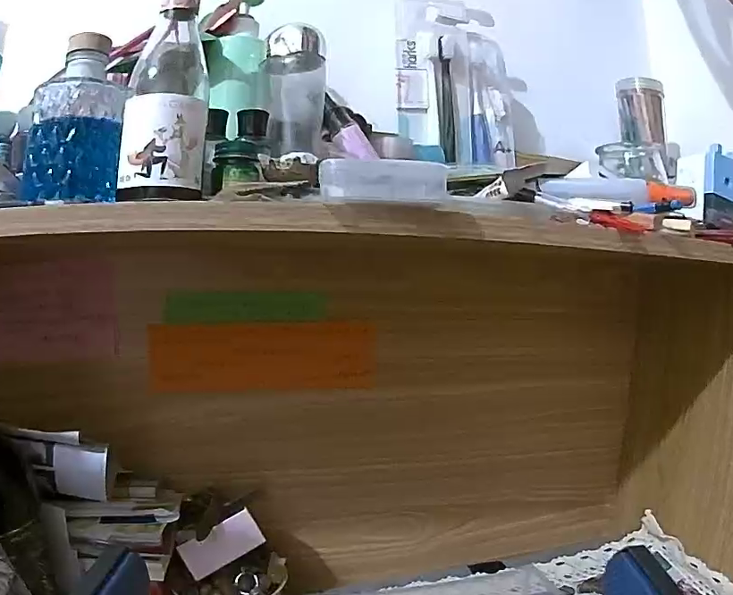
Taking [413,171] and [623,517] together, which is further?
[623,517]

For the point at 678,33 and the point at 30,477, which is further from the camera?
the point at 678,33

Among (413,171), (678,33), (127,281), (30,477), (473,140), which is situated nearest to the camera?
(413,171)

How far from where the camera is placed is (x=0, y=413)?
420 millimetres

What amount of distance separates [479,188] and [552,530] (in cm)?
45.1

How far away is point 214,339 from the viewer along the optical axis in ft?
1.559

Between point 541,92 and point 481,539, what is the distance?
50.4cm

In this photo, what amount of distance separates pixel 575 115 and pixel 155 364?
51.6 centimetres

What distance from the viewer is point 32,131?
269 millimetres

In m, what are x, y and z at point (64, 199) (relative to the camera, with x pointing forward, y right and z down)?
(0.271, -0.166, -0.061)

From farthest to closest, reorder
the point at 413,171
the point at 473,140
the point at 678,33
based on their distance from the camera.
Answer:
1. the point at 678,33
2. the point at 473,140
3. the point at 413,171

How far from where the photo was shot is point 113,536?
1.124ft

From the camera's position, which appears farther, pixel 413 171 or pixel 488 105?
pixel 488 105

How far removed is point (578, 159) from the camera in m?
0.581

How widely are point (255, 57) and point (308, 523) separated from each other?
1.392 ft

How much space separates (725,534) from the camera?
0.415 meters

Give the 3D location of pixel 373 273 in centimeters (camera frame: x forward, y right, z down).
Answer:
(50.9, 0.6, -2.2)

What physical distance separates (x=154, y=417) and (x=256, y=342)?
0.383 feet

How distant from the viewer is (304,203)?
27.4cm

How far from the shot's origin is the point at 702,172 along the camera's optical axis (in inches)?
17.05

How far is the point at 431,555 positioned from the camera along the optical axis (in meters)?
0.539

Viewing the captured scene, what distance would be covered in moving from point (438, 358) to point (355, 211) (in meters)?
0.282

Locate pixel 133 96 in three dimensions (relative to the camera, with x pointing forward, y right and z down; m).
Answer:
(0.285, -0.133, -0.122)
